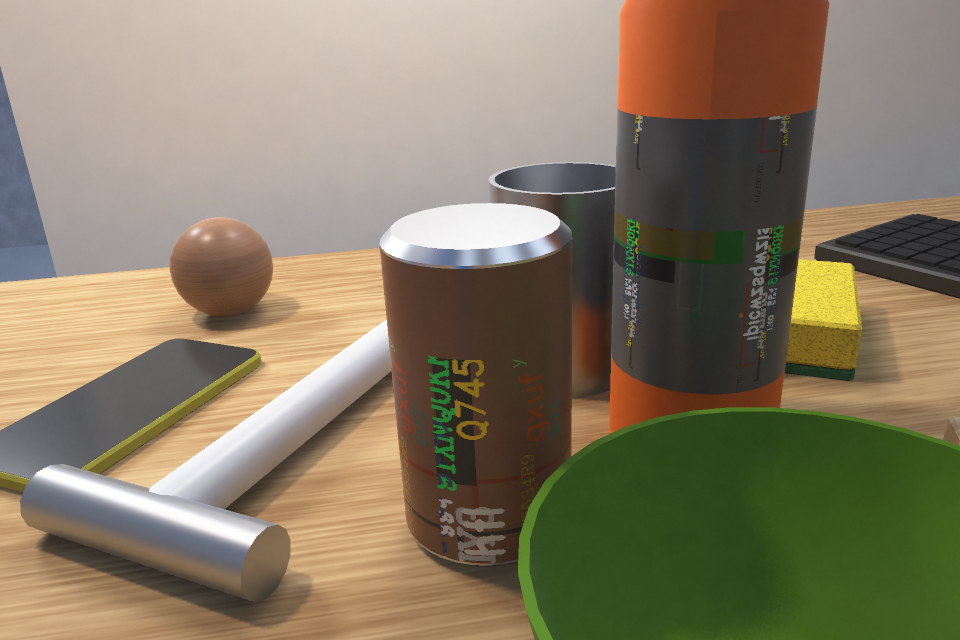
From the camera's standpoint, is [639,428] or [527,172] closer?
[639,428]

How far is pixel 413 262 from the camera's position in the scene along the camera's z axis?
0.239 metres

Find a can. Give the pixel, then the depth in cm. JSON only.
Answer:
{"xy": [478, 370], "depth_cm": 24.6}

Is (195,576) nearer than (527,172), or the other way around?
(195,576)

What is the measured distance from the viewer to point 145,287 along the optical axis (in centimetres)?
59.1

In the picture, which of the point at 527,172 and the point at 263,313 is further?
the point at 263,313

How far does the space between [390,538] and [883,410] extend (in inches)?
9.71

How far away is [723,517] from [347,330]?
11.49 inches

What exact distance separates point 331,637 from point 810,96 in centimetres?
25.3

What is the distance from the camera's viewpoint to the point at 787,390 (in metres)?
0.396

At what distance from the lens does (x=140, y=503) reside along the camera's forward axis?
0.283 m

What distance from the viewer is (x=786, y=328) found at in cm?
31.7

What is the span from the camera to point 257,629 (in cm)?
25.8

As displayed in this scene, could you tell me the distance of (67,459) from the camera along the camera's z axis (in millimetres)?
348

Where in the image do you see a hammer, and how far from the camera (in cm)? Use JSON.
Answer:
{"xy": [213, 477], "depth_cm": 30.6}

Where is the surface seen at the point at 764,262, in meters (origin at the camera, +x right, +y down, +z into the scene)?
(0.109, -0.022, 0.293)

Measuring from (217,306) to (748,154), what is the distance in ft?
1.164

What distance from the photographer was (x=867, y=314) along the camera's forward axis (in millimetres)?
483

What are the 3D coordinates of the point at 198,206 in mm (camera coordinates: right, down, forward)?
(-281, -113, 763)
